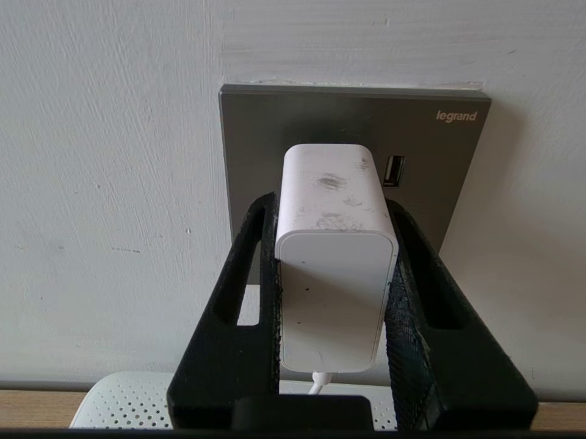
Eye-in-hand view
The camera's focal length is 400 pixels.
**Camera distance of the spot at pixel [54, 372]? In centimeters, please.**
23.8 cm

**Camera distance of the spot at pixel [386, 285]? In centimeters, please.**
10.6 cm

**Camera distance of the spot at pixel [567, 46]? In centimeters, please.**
12.1 cm

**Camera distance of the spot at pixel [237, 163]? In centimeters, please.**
13.7 cm

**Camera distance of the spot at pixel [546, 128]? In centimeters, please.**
13.7 cm

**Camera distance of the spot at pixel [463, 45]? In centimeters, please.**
12.1 cm

